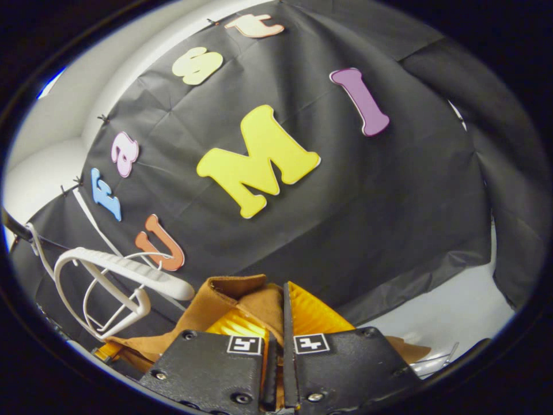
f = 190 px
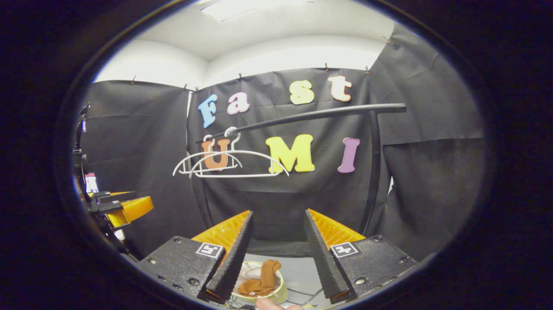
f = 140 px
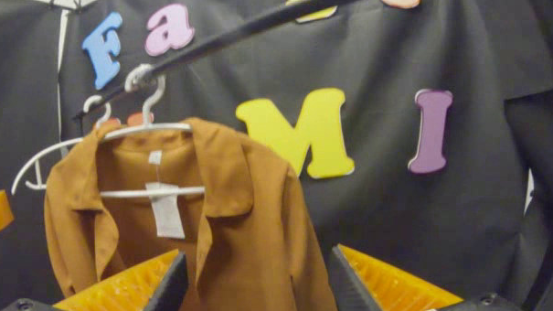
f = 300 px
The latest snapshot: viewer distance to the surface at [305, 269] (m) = 0.335
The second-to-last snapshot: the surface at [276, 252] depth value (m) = 1.028
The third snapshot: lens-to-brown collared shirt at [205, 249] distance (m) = 0.325
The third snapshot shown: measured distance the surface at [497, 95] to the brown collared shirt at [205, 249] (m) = 1.067
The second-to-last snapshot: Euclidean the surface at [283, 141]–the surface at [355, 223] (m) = 1.000
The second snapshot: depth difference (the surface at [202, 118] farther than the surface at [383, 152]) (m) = 0.145
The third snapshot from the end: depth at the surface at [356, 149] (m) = 0.537
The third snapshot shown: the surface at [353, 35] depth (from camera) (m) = 0.871
